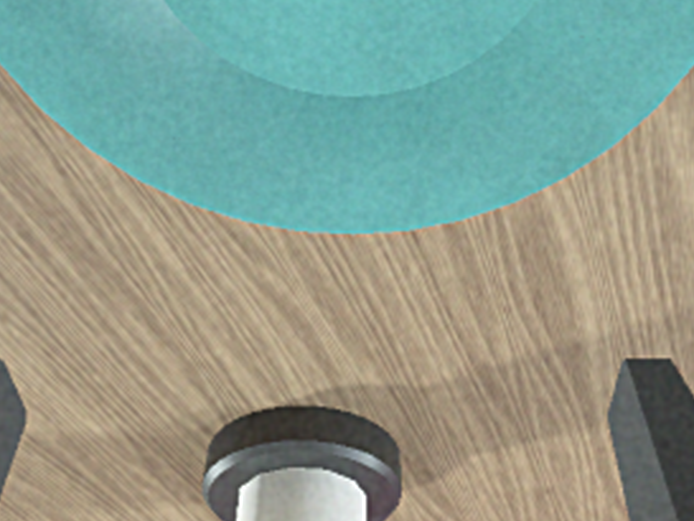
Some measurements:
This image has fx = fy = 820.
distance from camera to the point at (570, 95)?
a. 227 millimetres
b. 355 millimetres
a. 227 millimetres
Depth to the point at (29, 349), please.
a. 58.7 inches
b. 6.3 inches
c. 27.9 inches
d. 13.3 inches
d. 13.3 inches
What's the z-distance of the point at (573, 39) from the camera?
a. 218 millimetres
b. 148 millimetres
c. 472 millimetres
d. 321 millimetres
a. 218 millimetres
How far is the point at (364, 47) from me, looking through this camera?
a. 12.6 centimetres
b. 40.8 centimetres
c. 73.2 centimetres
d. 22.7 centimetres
d. 22.7 centimetres
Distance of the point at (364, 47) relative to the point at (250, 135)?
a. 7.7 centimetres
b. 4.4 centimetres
b. 4.4 centimetres
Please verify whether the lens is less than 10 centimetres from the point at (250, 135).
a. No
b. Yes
a. No
